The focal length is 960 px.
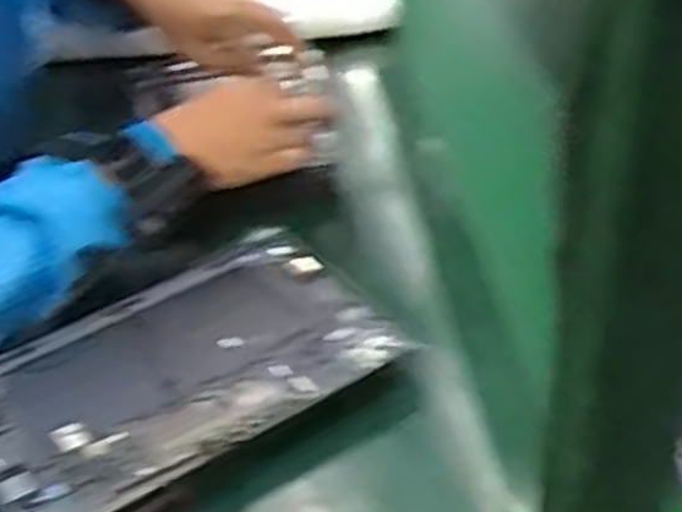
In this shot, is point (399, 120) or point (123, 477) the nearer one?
point (123, 477)

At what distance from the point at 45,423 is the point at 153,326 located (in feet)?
0.332

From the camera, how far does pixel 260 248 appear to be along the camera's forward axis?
68.5cm

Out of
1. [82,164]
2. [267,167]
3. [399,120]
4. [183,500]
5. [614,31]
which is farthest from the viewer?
[399,120]

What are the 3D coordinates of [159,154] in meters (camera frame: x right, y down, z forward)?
(-0.127, -0.070, 0.677)

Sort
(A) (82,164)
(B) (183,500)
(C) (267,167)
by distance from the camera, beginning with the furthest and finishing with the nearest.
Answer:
1. (C) (267,167)
2. (A) (82,164)
3. (B) (183,500)

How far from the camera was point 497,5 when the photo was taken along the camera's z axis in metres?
1.465

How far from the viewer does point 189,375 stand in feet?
1.902

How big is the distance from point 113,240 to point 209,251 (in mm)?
67

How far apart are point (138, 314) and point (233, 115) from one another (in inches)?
6.55

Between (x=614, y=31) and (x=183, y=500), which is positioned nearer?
(x=614, y=31)

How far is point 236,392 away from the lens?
56.7 centimetres

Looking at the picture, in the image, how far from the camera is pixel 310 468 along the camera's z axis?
550mm

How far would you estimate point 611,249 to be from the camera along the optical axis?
334 millimetres

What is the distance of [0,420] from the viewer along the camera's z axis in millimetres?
566

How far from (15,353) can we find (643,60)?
45.9 cm

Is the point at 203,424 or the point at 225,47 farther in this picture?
the point at 225,47

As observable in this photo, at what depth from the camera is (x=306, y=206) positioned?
0.753m

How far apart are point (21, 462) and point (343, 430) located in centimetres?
18.2

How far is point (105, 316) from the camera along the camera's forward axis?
2.086ft

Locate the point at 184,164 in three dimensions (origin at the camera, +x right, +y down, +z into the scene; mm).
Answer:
(-108, -63, 666)

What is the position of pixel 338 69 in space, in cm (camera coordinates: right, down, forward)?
(-0.2, -18.1, 93.9)

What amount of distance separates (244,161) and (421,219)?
0.477ft
